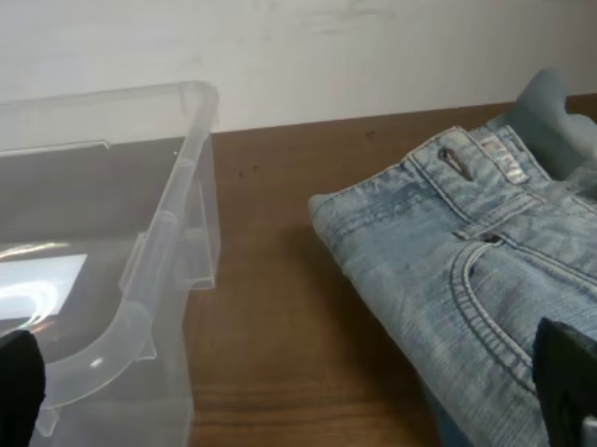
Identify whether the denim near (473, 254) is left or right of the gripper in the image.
right
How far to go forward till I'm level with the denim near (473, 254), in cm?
approx. 12.7 centimeters
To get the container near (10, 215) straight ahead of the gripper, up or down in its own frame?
down
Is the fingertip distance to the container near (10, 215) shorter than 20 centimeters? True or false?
false
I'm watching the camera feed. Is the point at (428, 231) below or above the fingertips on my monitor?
above
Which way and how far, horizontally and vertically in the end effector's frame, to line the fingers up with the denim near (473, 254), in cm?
right by 10.1 centimeters; down by 5.9 centimeters
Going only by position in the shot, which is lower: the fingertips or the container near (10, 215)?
the fingertips
